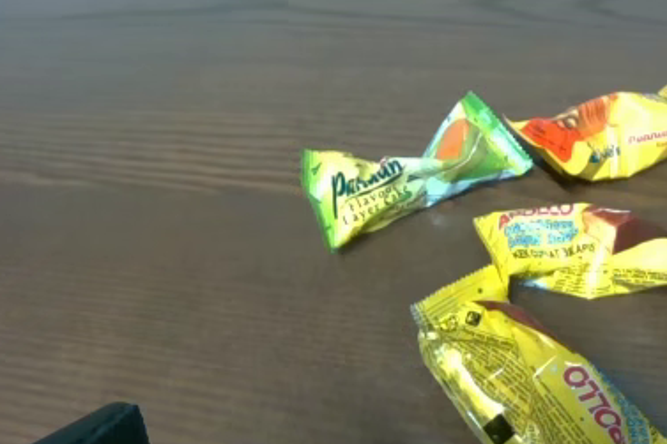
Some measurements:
1. Would a small rightward step of the gripper, as seen by the wrist camera, shrink its side-to-side gap to the yellow packet at column 572, row 439?
Yes.
2. Which way should the wrist shift in the image, right or left, to go from hovering above the green packet at column 363, row 191 to hovering above the Apollo packet at column 588, row 252?
Right.
3. Is the Apollo packet at column 588, row 252 the wrong answer to 'which is more to the right in this image, the Apollo packet at column 588, row 252 or the green packet at column 363, row 191?'
No.
4. If the green packet at column 363, row 191 were moved to exactly where the yellow packet at column 572, row 439 is, would it look smaller in the photo?
No.
5. If the yellow packet at column 572, row 439 and the green packet at column 363, row 191 were slid sideways until both sat on one line of sight from the camera, which would block the view of the other, the green packet at column 363, row 191 or the yellow packet at column 572, row 439?
The yellow packet.
